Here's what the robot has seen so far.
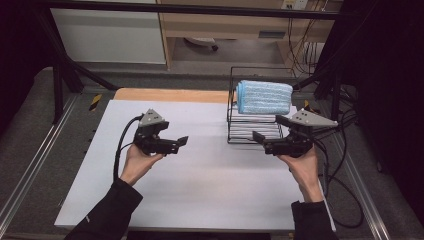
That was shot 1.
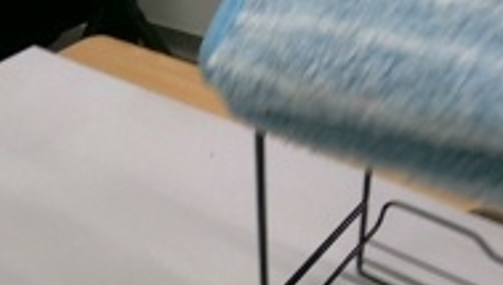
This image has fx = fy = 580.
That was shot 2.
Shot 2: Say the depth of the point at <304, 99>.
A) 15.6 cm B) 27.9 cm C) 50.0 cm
A
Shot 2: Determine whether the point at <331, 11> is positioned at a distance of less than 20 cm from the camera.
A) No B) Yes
B
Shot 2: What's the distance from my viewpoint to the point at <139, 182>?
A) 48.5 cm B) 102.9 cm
A
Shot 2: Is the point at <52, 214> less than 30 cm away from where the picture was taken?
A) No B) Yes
A
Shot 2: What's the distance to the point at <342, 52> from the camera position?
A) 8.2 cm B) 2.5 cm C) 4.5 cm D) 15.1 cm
D
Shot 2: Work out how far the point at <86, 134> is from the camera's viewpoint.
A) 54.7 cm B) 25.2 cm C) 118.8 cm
A
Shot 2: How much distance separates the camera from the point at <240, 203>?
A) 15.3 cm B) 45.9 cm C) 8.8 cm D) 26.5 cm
B
